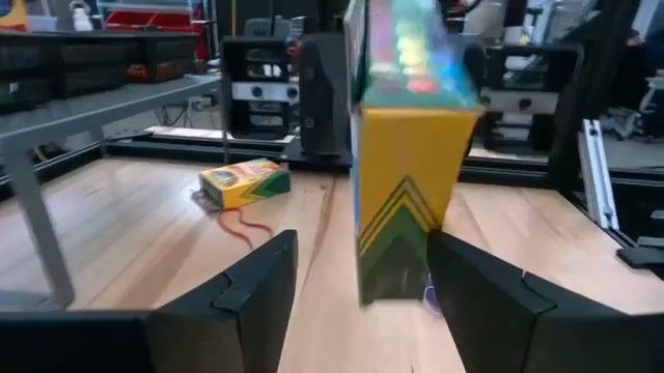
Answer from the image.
- Tell me the distance from the viewpoint to the box @ <243, 182>. In cm, please. Round it. Leave out the unit.
= 42
- Looking at this picture, how long is the box @ <243, 182>, in cm? Round it. Leave out the unit.
= 11
